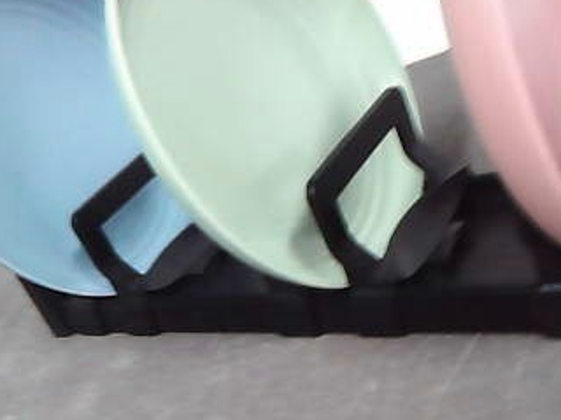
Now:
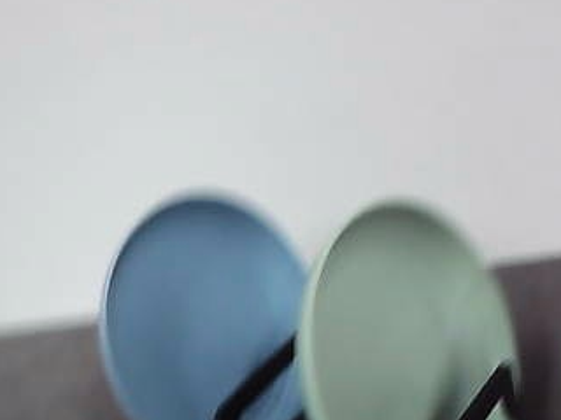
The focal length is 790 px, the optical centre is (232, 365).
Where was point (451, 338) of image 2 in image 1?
[330, 81]
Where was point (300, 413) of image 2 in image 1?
[185, 228]
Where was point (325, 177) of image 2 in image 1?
out of view
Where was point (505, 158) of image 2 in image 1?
out of view
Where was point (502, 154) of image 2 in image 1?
out of view
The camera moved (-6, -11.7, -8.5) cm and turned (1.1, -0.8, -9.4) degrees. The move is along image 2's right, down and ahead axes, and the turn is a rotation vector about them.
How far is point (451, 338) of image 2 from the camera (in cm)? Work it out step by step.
In image 1: (330, 81)
Lens distortion: small
Without the rotation = (330, 81) rotated by (-1.1, 0.8, 9.4) degrees = (384, 118)
Parallax in y = 118 − 338 = -220 px
Pixels from centre = 118 − 365 = -247 px
Depth = (focal length × move down − pixels from centre × move ahead) / parallax = (790 × (-11.7) − (-247) × (-8.5)) / (-220) = (-9243 − 2099.5) / (-220) = -11342.5 / (-220) = 51.6 cm
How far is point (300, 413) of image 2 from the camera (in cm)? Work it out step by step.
In image 1: (185, 228)
Lens distortion: small
Without the rotation = (185, 228) rotated by (-1.1, 0.8, 9.4) degrees = (218, 239)
Parallax in y = 239 − 413 = -174 px
Pixels from centre = 239 − 365 = -126 px
Depth = (focal length × move down − pixels from centre × move ahead) / parallax = (790 × (-11.7) − (-126) × (-8.5)) / (-174) = (-9243 − 1071) / (-174) = -10314 / (-174) = 59.3 cm
